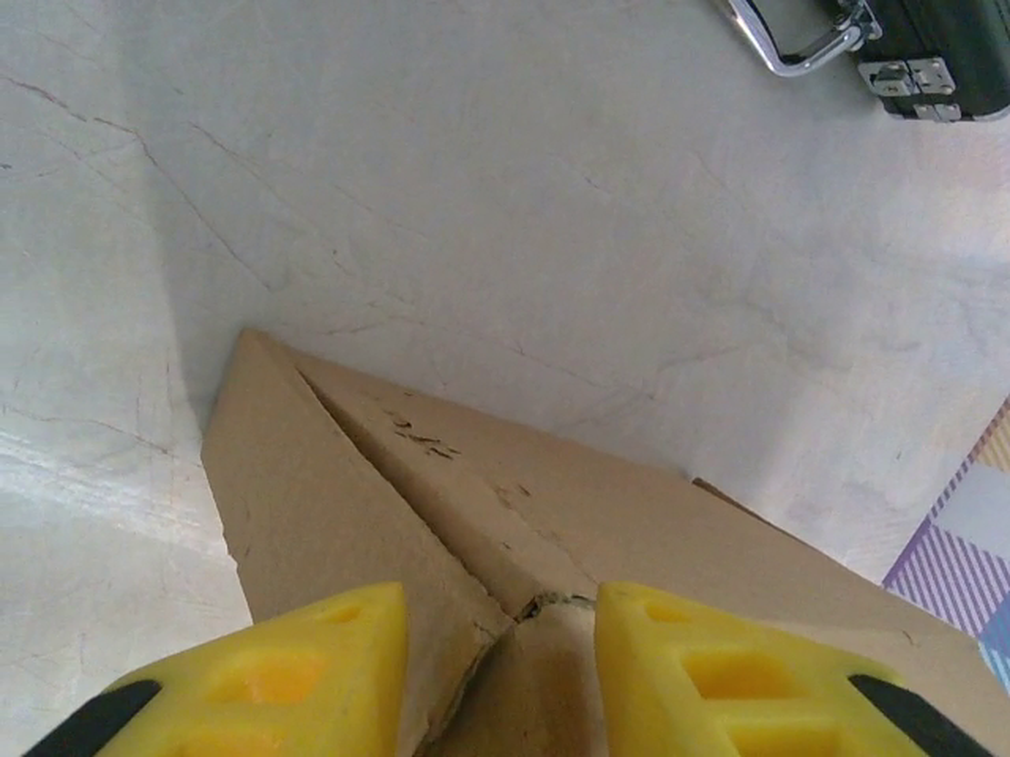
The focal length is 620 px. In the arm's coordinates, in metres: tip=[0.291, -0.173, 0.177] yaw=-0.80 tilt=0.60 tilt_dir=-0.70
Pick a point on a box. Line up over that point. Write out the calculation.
Box: pixel (352, 480)
Where the gripper would land: (501, 614)
Offset right in the picture ≈ -0.002 m
Offset up in the picture ≈ -0.002 m
Picture right, in the arm's axes = (cos(yaw), sin(yaw)) = (cos(-0.80), sin(-0.80)) = (0.697, -0.717)
Picture up, in the arm's axes = (-sin(yaw), cos(yaw)) = (0.717, 0.697)
Move = offset right × picture right + offset up × picture up = -0.002 × (0.697, -0.717) + (-0.002) × (0.717, 0.697) = (-0.003, 0.000) m
New position = tip + move = (0.291, -0.173) + (-0.003, 0.000) = (0.288, -0.173) m
Length of the move = √((-0.003)² + 0.000²) = 0.003 m
Lined up already (within 0.02 m)? 0.003 < 0.02, so yes
